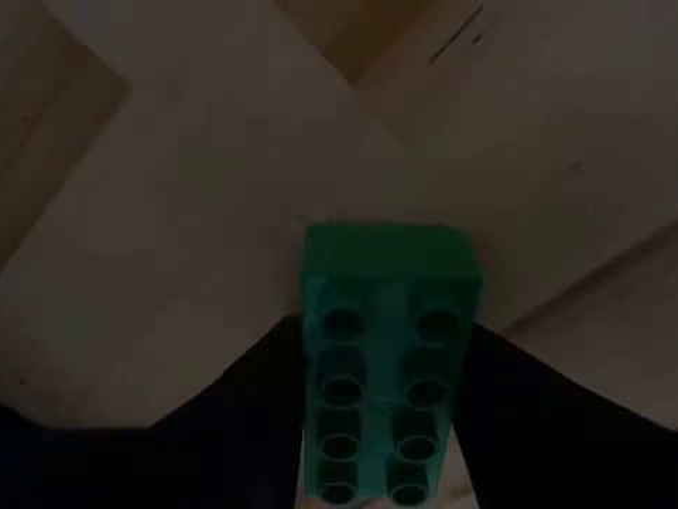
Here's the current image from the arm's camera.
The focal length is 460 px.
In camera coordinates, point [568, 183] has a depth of 92 millimeters.
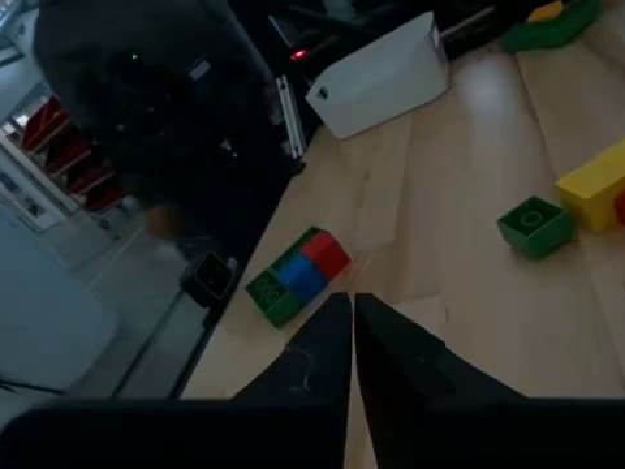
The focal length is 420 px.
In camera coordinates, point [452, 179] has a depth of 407 millimeters.
